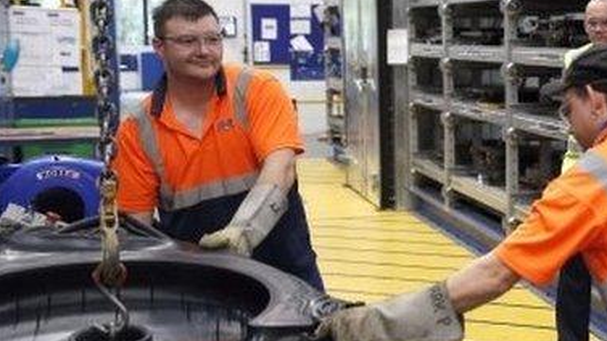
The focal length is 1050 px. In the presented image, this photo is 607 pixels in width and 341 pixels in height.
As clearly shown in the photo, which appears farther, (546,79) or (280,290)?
(546,79)

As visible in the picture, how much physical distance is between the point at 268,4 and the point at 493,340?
11724 millimetres

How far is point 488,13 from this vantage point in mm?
8446

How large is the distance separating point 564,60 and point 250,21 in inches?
447

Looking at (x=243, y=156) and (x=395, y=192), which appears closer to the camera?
(x=243, y=156)

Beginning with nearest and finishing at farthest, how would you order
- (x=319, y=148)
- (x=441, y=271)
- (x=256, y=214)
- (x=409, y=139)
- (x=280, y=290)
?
(x=280, y=290)
(x=256, y=214)
(x=441, y=271)
(x=409, y=139)
(x=319, y=148)

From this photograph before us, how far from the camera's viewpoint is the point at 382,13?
9274 millimetres

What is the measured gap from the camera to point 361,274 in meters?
7.25

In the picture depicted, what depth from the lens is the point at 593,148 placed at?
227 cm

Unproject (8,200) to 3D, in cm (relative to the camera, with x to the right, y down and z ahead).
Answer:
(-137, 14, 501)

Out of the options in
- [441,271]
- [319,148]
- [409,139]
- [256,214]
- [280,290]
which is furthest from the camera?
[319,148]

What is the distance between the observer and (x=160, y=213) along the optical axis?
3372 mm

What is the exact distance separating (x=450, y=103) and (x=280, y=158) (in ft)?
17.2

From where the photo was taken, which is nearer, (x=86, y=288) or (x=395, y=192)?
(x=86, y=288)

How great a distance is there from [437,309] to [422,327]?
1.9 inches

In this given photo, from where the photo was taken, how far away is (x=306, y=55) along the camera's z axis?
650 inches

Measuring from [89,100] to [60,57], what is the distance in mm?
685

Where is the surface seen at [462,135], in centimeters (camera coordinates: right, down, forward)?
(137, -30, 896)

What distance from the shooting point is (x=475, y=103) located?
7.77 metres

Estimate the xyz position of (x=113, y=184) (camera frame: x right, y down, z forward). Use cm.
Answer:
(-39, 3, 220)

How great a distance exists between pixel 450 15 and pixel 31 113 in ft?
10.5

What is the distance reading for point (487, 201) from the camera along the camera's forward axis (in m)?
7.46

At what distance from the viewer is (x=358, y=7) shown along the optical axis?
9.79 meters
